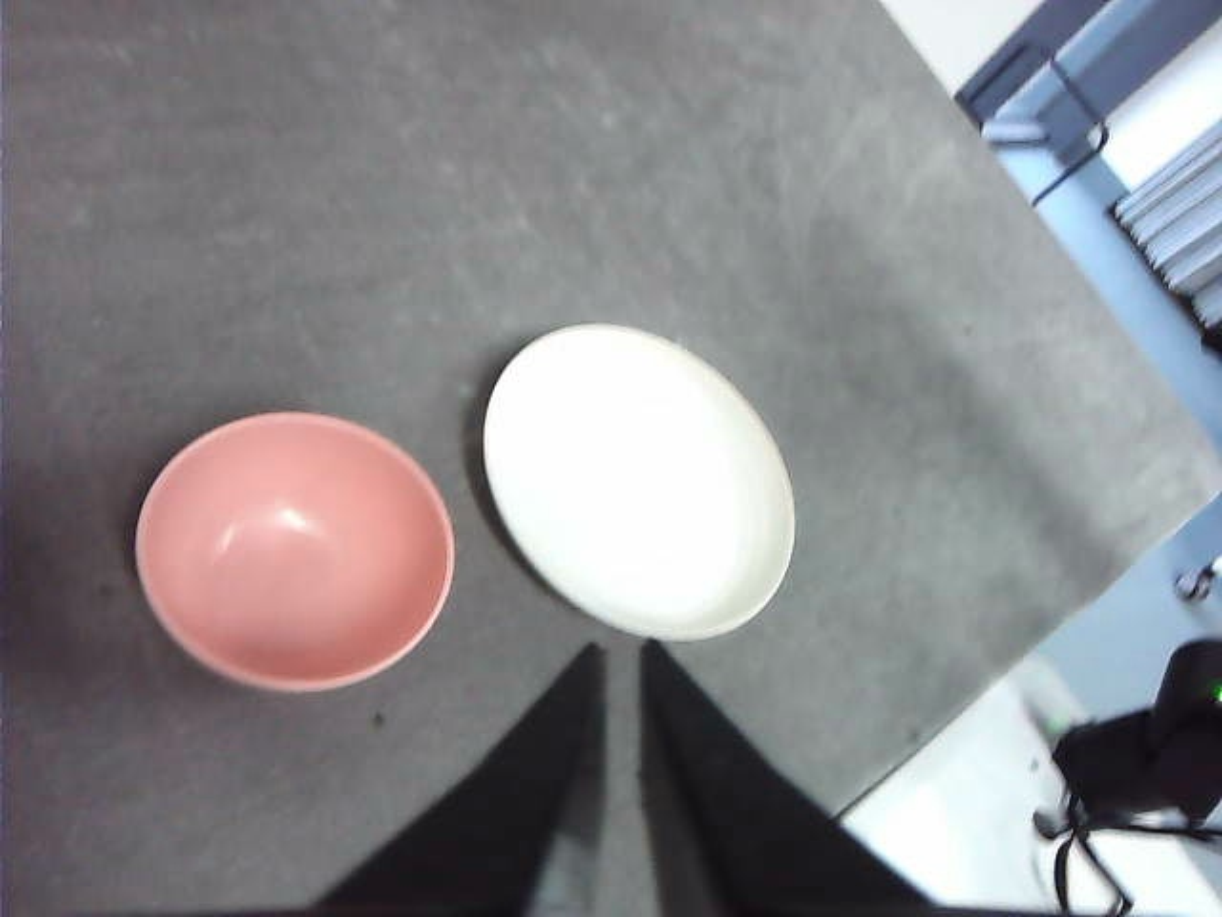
Query: Let me know whether the plate at (636, 478) exceeds 95 mm in width. Reply YES or NO.
Result: YES
Query: The bowl at (294, 547) and the plate at (636, 478): which of them is farther from the lens?
Result: the plate
Query: Could you work out the distance between the bowl at (294, 547) and the plate at (636, 478)?
Result: 201 mm
